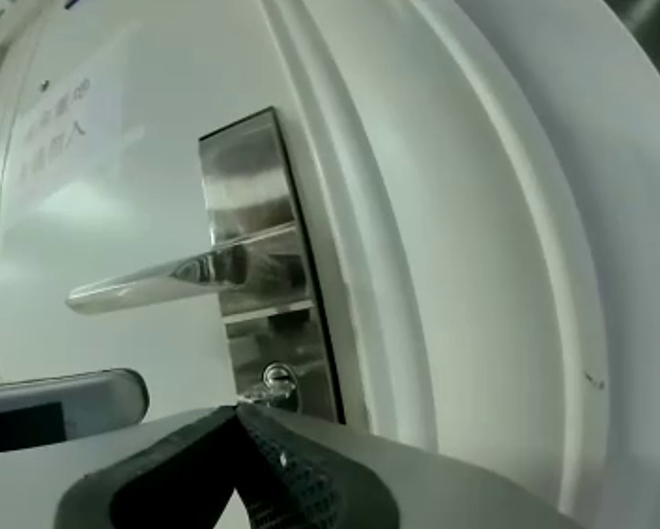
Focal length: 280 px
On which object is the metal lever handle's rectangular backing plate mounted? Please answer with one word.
Door
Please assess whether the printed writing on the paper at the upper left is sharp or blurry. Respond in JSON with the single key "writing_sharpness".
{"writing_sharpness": "blurry"}
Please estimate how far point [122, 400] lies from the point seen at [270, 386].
It's about 4.0 inches.
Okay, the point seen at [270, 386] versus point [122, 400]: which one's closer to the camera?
That's point [122, 400].
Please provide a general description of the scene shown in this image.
The image shows a close, wide-angle view of a white door fitted with a shiny metal lever and a tall metal plate, beside a pale molded frame. A faint sheet with printed characters is visible on the door at the upper left. Dark gripper fingers extend into view from the bottom edge, near a round metal fitting on the lower part of the plate.
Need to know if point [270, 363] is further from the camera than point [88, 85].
No
